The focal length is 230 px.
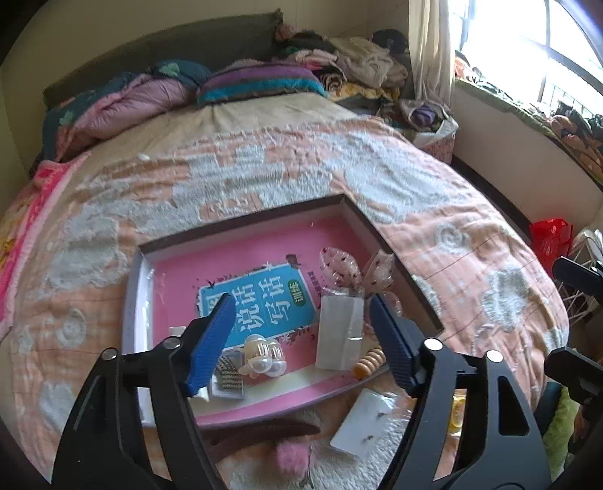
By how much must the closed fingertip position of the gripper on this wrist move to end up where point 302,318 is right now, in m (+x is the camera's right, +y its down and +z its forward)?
(0.002, 0.046, 0.099)

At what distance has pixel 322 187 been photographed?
396 mm

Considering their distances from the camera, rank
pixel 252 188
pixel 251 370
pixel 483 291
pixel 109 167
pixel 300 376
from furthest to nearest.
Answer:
pixel 109 167, pixel 252 188, pixel 483 291, pixel 300 376, pixel 251 370

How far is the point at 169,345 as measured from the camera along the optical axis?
0.068 metres

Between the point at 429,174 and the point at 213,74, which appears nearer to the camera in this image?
the point at 429,174

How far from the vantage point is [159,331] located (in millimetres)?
213

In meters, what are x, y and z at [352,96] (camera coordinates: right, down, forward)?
(0.351, -0.978, 1.343)

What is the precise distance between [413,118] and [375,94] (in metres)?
0.394

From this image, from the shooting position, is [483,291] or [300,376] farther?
[483,291]

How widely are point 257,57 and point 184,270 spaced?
6.082ft

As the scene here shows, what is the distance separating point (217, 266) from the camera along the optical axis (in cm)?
27.7

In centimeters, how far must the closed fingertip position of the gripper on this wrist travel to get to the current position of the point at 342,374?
11.3

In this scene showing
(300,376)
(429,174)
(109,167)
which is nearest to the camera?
(300,376)

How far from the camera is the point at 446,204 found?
1.196 ft

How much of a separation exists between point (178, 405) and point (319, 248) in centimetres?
26.1

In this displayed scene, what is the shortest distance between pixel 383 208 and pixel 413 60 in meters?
1.661

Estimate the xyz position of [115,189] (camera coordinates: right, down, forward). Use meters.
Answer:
(-0.428, -0.116, 0.401)

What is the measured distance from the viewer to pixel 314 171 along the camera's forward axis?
0.436 meters

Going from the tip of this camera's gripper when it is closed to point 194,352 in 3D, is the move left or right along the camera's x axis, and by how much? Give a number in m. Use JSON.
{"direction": "left", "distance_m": 0.036}

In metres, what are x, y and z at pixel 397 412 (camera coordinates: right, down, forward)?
(0.092, 0.165, 0.162)

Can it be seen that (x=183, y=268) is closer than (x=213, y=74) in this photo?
Yes

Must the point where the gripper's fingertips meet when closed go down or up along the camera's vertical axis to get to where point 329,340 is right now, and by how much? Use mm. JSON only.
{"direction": "down", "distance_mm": 56}

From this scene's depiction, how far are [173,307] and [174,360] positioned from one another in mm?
206

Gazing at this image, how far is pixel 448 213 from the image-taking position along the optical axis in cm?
34.7

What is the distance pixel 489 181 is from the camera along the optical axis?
1204 millimetres

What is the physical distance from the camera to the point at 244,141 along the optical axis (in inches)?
21.43

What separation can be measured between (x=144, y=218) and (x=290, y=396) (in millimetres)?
356
